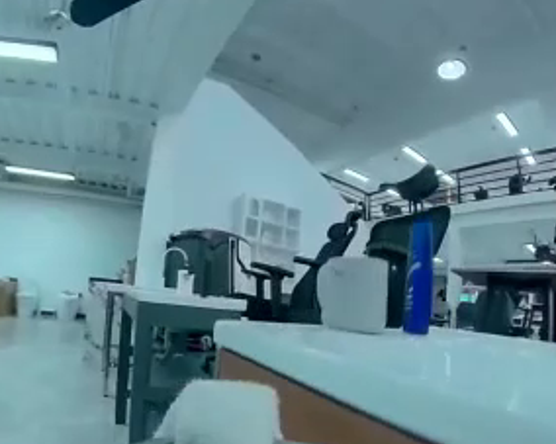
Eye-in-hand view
### Depth estimate for point (57, 102), please. Report lengths in feet. Return JSON.
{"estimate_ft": 9.2}

### Give me the range from the camera to point (40, 214). Report lengths in feet. Return JSON.
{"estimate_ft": 15.0}

### Between point (2, 392) and point (40, 214), how far is it? Report lengths in feet. Return JSON.
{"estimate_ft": 14.7}

### How far into the scene is point (329, 30), counting from the camera? Report lengths in feet. Return JSON.
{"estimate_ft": 18.7}

### I want to know how far point (2, 392) is from the camera. Report lengths in feet. Return JSON.
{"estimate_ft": 4.0}

